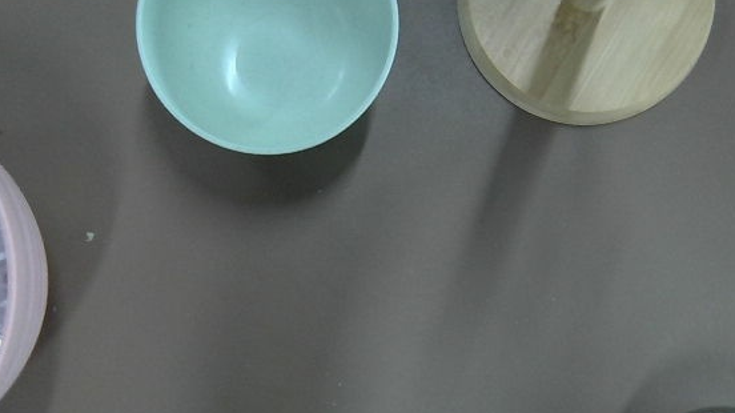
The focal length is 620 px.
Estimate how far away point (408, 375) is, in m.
0.365
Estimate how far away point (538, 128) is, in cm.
36.9
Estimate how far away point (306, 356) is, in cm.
36.7
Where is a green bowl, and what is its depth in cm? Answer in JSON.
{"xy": [268, 36], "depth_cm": 36.5}
